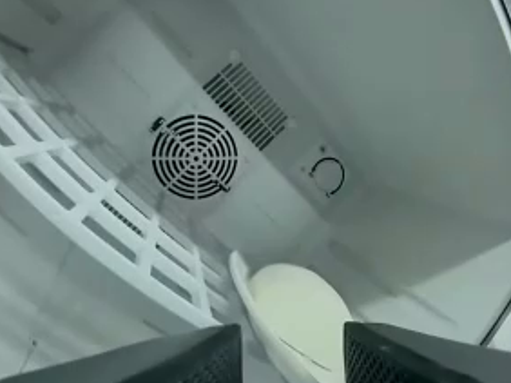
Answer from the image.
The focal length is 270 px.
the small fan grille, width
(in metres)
0.080
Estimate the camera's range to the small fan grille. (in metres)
0.241
